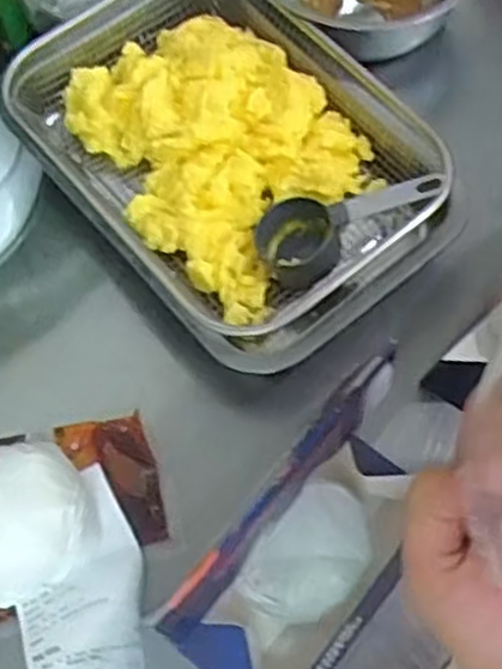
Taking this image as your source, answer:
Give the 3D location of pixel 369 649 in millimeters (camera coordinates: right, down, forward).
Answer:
(71, 189, 501)

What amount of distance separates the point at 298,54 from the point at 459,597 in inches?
18.00

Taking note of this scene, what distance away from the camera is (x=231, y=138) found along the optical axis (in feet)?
2.063

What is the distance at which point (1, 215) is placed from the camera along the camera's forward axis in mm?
634

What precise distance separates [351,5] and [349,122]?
13.8 cm

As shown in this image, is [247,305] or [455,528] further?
[247,305]

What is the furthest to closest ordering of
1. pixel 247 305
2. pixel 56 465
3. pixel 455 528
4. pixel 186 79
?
pixel 186 79, pixel 247 305, pixel 56 465, pixel 455 528

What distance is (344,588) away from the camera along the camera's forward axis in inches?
18.56

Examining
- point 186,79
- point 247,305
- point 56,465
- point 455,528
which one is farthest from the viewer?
point 186,79

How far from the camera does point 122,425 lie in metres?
0.559

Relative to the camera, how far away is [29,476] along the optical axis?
50.3 cm

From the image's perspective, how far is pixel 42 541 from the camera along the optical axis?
488 mm

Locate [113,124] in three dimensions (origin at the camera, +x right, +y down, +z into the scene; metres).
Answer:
(-0.100, -0.153, 0.645)

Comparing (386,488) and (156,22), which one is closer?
(386,488)

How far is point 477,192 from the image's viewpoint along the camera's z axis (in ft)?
2.059

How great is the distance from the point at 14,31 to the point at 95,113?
0.456 ft

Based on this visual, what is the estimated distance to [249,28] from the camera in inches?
26.42

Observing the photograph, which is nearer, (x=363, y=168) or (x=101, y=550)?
(x=101, y=550)

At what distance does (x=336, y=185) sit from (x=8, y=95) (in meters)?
0.238

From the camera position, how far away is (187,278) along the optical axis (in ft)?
1.949

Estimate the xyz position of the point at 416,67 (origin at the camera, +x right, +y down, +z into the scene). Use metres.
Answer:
(0.131, -0.210, 0.683)

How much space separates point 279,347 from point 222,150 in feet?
0.530

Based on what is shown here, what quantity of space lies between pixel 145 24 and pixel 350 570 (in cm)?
45.0
